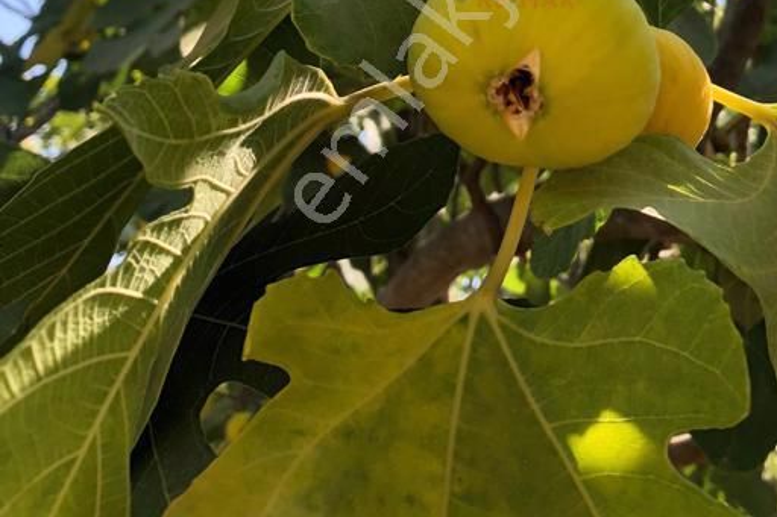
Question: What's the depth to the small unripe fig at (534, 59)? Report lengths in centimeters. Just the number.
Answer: 34.7

